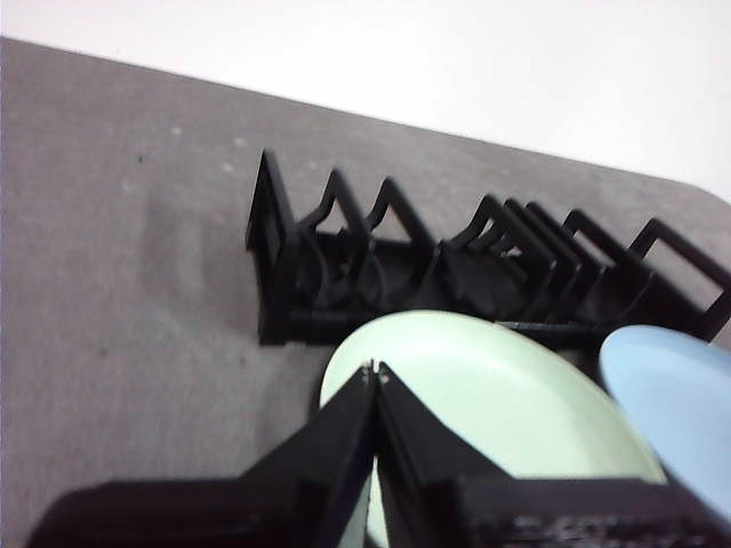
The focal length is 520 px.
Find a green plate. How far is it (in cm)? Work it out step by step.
Location: (504, 401)
Opposite edges: (345, 341), (652, 454)
Size in pixels = √((652 - 345)² + (454 - 341)²) = 327 px
Real size ≈ 19.7 cm
Distance from the camera = focal length × real size / size in pixels = 520 × 19.7 / 327 = 31.3 cm
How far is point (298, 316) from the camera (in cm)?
32.4
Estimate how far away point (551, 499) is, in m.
0.054
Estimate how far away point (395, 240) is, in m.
0.440
